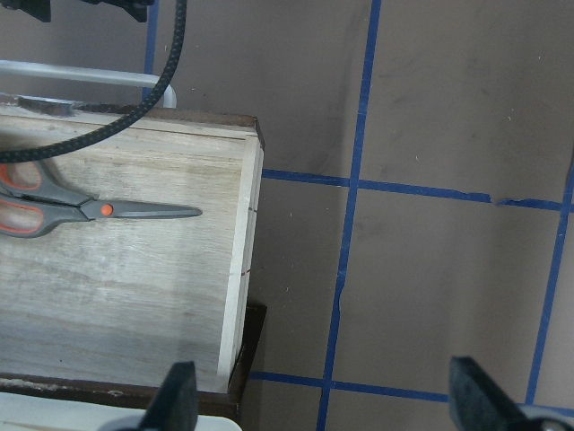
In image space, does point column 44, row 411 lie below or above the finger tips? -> below
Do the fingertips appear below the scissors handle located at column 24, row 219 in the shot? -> yes
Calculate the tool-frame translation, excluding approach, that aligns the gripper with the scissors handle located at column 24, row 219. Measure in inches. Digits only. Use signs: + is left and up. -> +9.9, +1.3
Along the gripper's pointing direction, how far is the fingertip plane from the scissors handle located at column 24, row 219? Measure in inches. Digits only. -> 8.4
